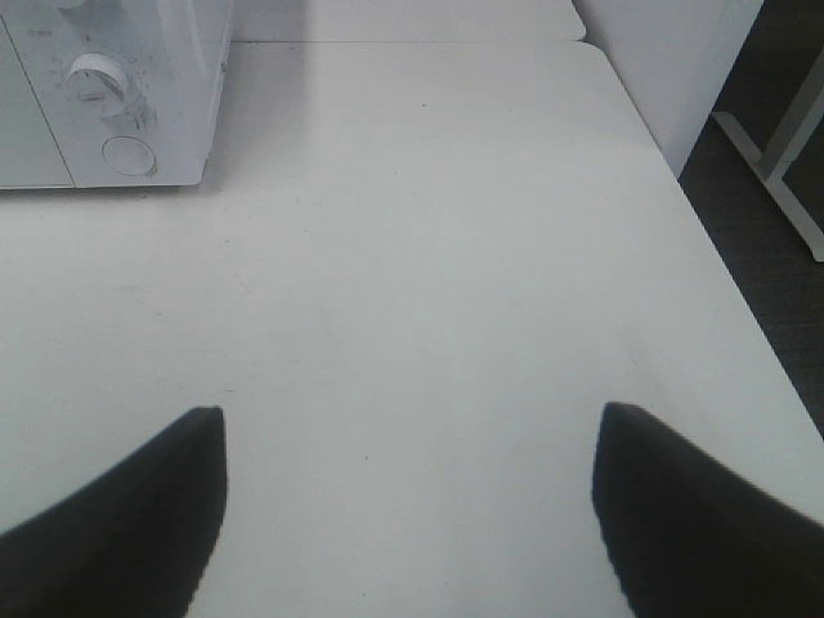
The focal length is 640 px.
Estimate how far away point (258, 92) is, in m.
0.617
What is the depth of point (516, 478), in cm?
37.3
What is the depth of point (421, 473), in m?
0.373
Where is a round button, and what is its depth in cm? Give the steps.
Pixel: (130, 155)
Opposite edges: (103, 156), (153, 156)
Apparent size = 153 - 103 = 50 px
Real size ≈ 3.5 cm
Distance from the camera = focal length · real size / apparent size = 640 · 3.5 / 50 = 44.8 cm
